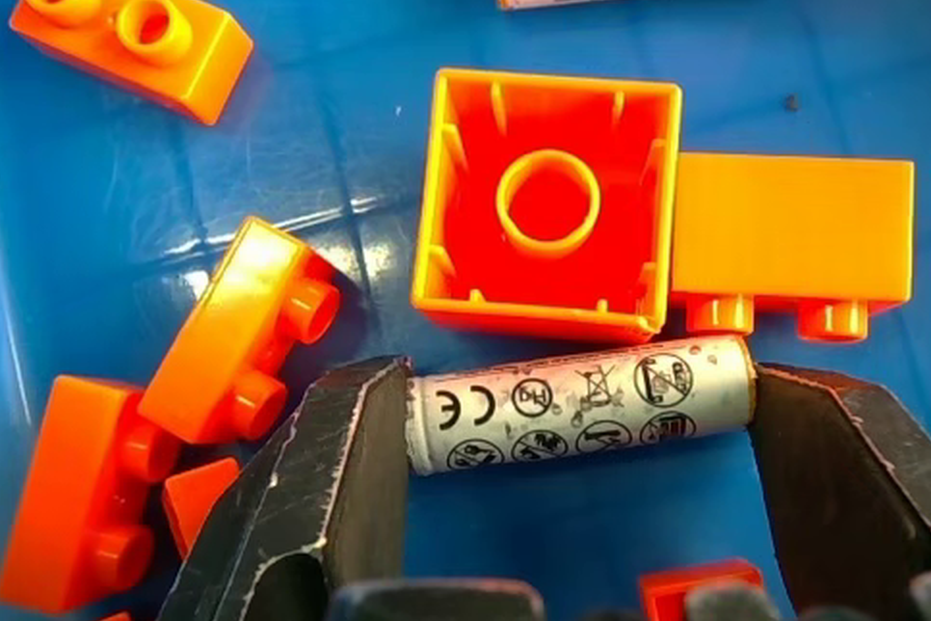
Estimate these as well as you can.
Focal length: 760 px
**Question:** What is the longest measurement of the battery near (x=650, y=394)?
**Answer:** 4.8 centimetres

**Question:** how wide would u say the battery near (x=650, y=394) is
**Answer:** 1.3 centimetres

**Question:** Give me the range from the camera to the battery near (x=650, y=394).
**Answer:** 10.1 centimetres

